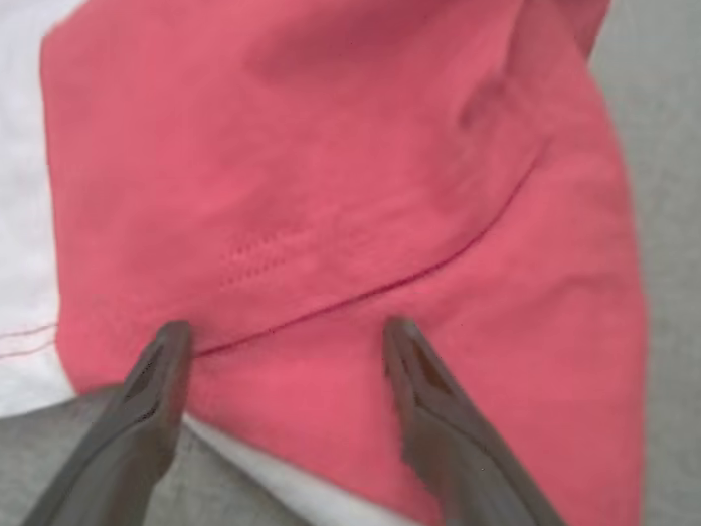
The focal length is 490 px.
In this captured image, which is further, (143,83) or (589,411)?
(143,83)

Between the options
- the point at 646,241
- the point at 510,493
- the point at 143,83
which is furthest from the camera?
the point at 646,241

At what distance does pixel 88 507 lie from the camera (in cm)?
5.8

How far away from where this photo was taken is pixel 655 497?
0.349 ft

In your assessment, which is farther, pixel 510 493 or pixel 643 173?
pixel 643 173

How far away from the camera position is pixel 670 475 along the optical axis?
0.359ft

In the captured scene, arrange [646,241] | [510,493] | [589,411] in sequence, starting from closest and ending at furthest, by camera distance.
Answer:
[510,493] < [589,411] < [646,241]

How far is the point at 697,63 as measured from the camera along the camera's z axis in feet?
0.668

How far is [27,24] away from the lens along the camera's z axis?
138 mm

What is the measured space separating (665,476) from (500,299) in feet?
0.168

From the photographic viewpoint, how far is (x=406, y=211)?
11.2cm

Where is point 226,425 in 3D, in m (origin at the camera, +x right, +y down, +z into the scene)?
(-0.025, 0.034, 0.097)

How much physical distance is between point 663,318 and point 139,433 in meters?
0.125

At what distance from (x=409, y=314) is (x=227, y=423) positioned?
0.045 meters

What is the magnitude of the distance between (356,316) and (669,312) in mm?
82

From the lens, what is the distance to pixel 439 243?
0.364 ft

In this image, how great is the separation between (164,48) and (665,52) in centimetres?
18.7

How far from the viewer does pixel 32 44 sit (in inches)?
5.29

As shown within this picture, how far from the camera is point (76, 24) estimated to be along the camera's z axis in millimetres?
131

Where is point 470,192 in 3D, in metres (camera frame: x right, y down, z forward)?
(0.026, -0.015, 0.114)

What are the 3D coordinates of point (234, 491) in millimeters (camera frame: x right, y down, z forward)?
(-23, 46, 95)

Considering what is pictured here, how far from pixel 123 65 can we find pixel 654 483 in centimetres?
15.9
